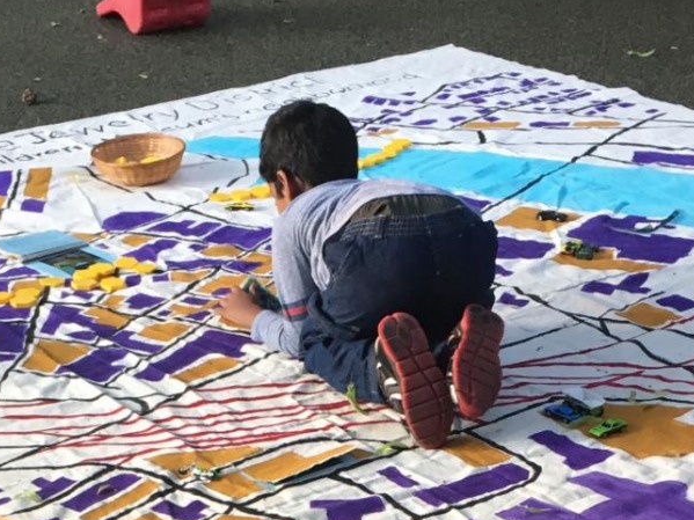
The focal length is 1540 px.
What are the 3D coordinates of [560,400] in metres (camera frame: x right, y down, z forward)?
(0.38, 0.25, 2.76)

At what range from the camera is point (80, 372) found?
115 inches

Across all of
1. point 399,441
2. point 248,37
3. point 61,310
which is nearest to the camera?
point 399,441

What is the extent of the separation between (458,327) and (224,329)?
583mm

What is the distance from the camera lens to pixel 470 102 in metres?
4.57

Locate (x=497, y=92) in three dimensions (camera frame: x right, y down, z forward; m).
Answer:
(0.45, -0.51, 4.68)

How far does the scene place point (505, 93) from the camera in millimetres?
4669

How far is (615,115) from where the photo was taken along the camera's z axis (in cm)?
442

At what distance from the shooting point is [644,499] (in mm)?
2411

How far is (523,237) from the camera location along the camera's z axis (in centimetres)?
352

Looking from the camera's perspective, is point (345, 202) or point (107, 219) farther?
point (107, 219)

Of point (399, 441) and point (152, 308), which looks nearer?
point (399, 441)

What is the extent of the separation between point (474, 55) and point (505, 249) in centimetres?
175

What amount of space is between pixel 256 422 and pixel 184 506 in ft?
1.04

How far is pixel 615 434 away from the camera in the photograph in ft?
8.61

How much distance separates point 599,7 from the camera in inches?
224

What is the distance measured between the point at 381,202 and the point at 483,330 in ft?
0.94

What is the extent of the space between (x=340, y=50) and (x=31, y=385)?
2.61 m

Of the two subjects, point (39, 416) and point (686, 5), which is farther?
point (686, 5)

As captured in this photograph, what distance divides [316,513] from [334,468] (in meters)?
0.15

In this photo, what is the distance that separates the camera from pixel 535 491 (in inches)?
96.4

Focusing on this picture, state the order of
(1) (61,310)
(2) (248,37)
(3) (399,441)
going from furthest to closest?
(2) (248,37), (1) (61,310), (3) (399,441)

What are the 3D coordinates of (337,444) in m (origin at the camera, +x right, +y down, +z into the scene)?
(-0.02, 0.31, 2.61)
